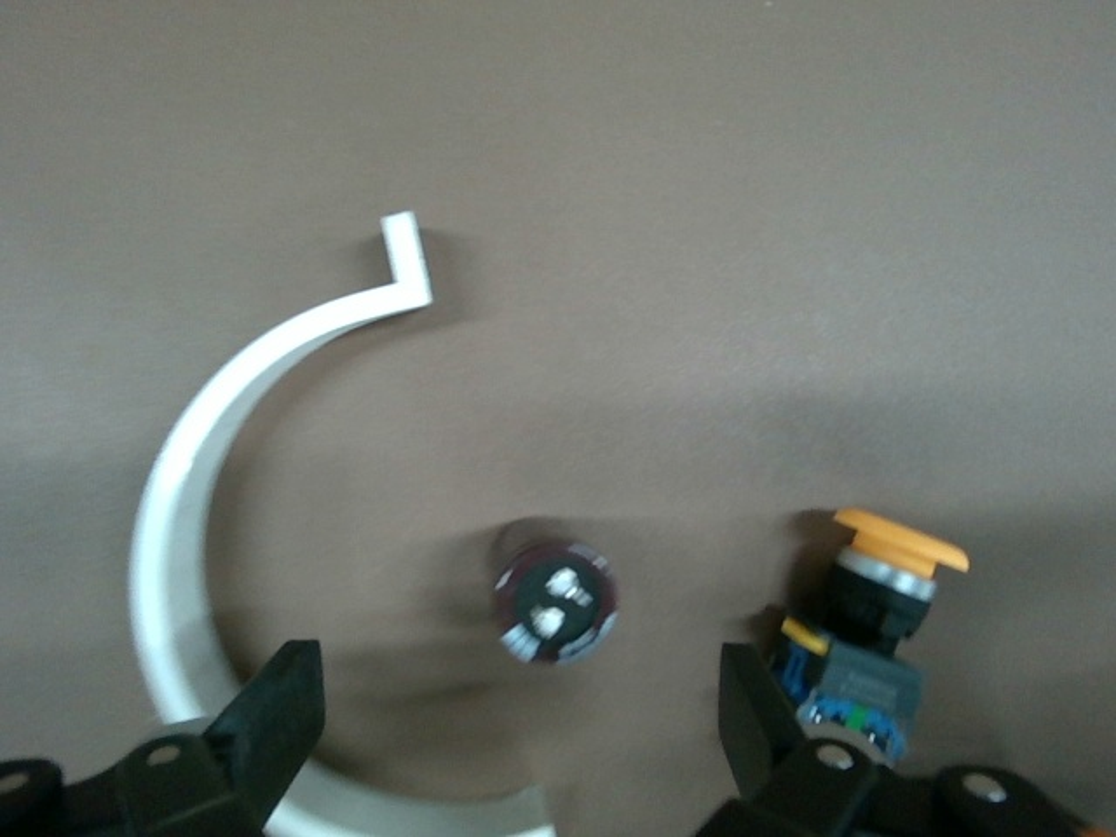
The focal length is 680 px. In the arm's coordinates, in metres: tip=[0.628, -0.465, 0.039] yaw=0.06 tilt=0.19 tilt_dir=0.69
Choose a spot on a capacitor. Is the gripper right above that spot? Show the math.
Capacitor: at (555, 604)
Going straight down, the gripper lands at: (509, 638)
Gap right in the picture ~ 0.007 m
Gap up in the picture ~ 0.020 m
Picture right, in the arm's axes = (cos(yaw), sin(yaw)) = (cos(0.06), sin(0.06)) = (0.998, 0.060)
Picture up, in the arm's axes = (-sin(yaw), cos(yaw)) = (-0.060, 0.998)
Move = gap right * picture right + gap up * picture up = 0.007 * (0.998, 0.060) + 0.020 * (-0.060, 0.998) = (0.006, 0.020) m
New position = tip + move = (0.628, -0.465) + (0.006, 0.020) = (0.634, -0.445) m
Distance to move = sqrt(0.006**2 + 0.020**2) = 0.021 m
Lined up (within 0.02 m)? 0.021 >= 0.02, so no
